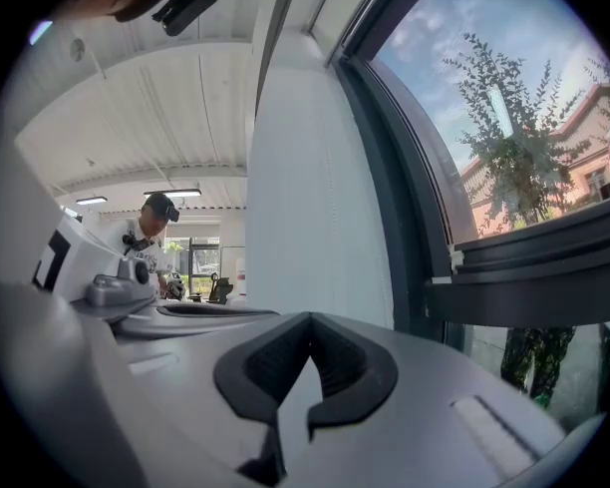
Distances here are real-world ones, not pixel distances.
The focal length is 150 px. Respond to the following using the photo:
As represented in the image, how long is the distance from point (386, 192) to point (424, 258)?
0.445 ft

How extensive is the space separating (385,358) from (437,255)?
8.90 inches

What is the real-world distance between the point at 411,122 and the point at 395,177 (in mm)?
138

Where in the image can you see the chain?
[332, 205]

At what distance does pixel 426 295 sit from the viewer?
204mm

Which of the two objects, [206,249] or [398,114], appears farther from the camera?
[206,249]

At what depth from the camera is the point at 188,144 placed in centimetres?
161.3

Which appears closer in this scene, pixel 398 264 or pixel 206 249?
pixel 398 264

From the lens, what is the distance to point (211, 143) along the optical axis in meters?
1.710

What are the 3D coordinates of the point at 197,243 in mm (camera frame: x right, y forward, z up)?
(-2981, 3707, 19)

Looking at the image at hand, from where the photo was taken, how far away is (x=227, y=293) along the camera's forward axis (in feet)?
7.837

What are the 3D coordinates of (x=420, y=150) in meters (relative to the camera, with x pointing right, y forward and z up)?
(0.209, 0.204, 0.171)

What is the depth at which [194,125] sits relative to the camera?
53.10 inches

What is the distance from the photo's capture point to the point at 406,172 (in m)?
0.231

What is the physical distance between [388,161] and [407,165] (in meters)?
0.037

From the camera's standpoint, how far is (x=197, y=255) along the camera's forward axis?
11.992 feet

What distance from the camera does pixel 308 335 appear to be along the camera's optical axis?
0.097 meters
